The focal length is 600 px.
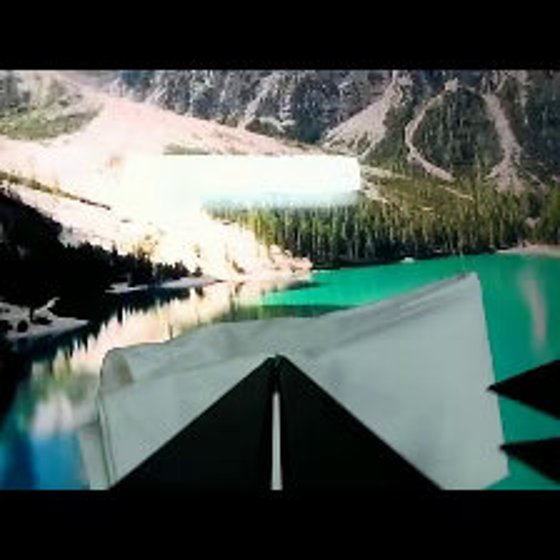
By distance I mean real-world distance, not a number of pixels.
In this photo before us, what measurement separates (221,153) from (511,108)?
1.064 feet

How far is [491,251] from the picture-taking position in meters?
0.600

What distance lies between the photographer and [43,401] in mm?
453

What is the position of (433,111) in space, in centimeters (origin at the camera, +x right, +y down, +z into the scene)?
(17.3, -17.9, 60.2)

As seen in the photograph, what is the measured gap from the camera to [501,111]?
630 millimetres

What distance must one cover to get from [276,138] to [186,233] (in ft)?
0.407

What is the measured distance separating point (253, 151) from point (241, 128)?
23mm

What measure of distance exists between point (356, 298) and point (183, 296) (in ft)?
0.518

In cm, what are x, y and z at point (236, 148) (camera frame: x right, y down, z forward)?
(-2.2, -12.5, 53.2)

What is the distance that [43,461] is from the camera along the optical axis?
44.7cm

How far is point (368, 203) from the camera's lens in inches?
22.23

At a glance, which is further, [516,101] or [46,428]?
[516,101]

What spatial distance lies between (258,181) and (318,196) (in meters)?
0.058

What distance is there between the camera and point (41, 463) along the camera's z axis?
1.463 feet

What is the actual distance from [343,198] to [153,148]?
17.8cm

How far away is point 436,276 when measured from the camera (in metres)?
0.574

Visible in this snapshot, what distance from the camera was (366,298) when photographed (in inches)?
21.66

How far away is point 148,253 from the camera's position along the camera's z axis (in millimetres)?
495

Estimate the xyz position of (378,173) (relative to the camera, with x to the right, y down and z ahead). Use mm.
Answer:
(112, -111, 573)
